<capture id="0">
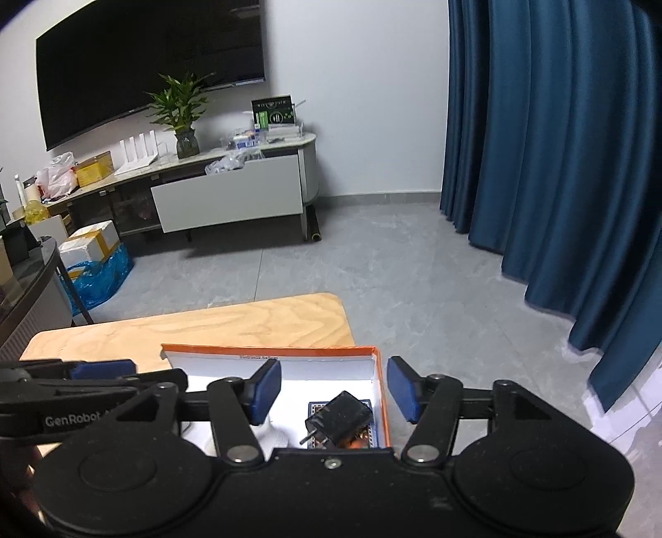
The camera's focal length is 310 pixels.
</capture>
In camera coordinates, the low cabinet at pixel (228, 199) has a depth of 111.3 cm.
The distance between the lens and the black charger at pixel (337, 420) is 23.3 cm.
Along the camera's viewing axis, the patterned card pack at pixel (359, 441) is 23.1 cm out.
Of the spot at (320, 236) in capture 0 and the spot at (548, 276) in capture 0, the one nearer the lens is the spot at (548, 276) in capture 0.
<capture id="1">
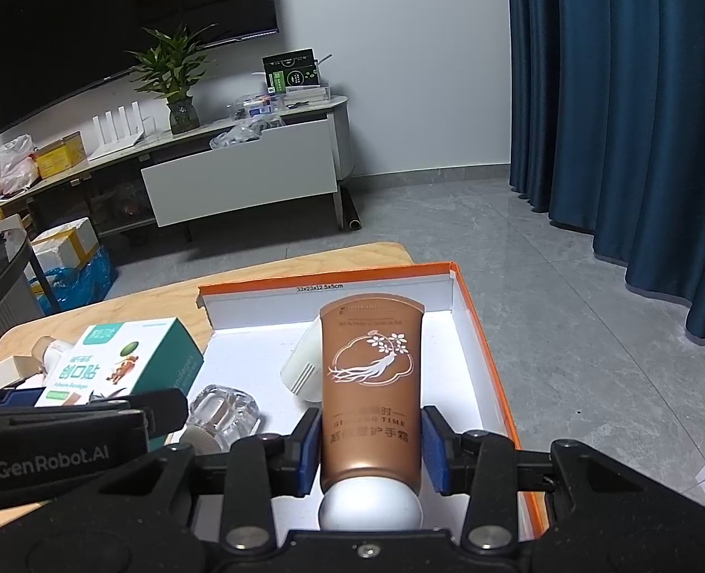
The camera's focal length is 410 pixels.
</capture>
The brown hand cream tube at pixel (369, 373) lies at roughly 13.6 cm from the camera.
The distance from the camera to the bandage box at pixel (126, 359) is 15.9 cm.
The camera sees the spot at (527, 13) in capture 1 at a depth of 116.2 cm.
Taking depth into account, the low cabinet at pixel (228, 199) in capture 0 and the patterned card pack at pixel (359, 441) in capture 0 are 109.3 cm apart.
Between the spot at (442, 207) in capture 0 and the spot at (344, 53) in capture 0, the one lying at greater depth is the spot at (442, 207) in capture 0.
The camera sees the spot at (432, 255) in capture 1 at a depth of 124.4 cm.
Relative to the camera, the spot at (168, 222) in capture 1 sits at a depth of 125.1 cm.
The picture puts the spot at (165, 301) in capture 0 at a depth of 106.7 cm.
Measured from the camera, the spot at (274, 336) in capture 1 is 35.7 cm away.
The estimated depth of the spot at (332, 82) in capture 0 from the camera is 124.6 cm.
